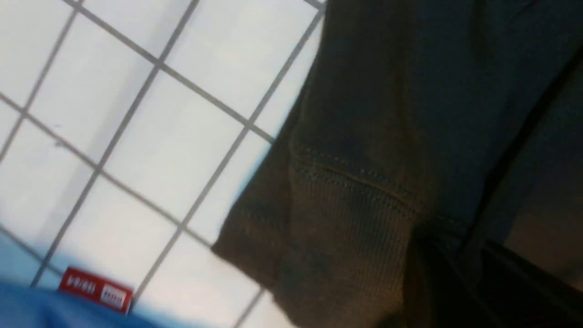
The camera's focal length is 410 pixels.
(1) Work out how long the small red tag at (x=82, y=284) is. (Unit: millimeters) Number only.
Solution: 28
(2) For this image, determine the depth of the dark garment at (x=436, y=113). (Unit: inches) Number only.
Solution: 4.7
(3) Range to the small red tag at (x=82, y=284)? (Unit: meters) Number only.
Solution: 0.156
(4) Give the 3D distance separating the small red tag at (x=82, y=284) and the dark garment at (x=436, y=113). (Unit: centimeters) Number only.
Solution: 13.9
